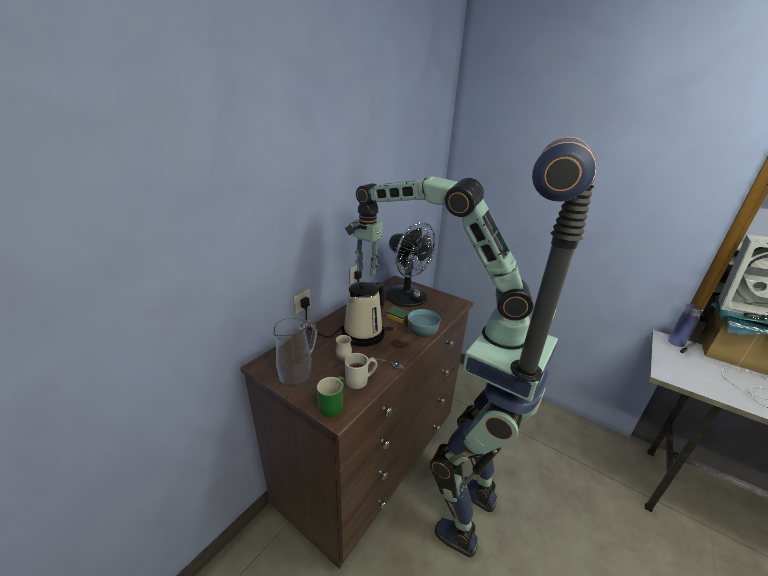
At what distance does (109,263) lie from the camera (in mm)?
846

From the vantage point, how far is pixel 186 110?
34.70 inches

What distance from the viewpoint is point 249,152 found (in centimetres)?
105.4

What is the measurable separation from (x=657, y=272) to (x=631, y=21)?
1.108 meters

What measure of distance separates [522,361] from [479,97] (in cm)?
153.6

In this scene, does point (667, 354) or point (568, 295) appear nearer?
point (667, 354)

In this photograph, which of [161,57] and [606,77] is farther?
[606,77]

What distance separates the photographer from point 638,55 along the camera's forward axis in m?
1.472

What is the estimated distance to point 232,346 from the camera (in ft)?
4.014

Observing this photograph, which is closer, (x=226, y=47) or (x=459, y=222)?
(x=226, y=47)

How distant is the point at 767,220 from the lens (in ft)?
5.242

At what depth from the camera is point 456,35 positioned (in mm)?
1781

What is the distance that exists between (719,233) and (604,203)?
1.519 ft

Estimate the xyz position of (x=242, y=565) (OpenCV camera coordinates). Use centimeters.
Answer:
(-58.7, 115.1, 144.7)

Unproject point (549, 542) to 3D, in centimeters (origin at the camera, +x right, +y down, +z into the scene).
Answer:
(74.4, 114.4, 156.8)

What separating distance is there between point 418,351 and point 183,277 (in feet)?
2.811

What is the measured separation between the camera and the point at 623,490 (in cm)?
179.7

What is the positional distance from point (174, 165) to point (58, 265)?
345mm

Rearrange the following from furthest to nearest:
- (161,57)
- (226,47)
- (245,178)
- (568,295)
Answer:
(568,295) > (245,178) > (226,47) > (161,57)

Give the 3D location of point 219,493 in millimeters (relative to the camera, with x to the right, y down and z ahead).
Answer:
(-656, 820, 1392)

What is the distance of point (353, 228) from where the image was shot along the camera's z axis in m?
1.218

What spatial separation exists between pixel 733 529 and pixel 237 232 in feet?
8.365

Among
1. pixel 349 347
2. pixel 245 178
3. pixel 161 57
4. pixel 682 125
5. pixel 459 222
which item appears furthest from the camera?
pixel 459 222
